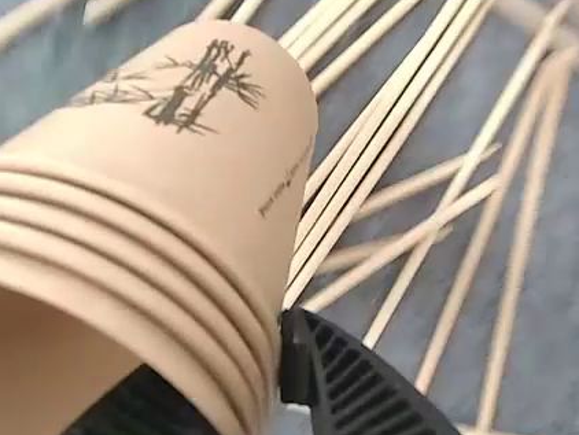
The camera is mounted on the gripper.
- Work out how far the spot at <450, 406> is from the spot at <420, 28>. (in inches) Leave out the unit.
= 6.9
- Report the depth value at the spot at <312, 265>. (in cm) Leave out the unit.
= 27.5
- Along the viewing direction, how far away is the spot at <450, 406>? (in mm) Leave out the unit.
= 289
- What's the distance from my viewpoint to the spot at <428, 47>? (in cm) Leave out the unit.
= 27.4
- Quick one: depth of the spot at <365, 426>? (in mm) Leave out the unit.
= 96
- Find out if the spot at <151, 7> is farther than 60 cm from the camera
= no
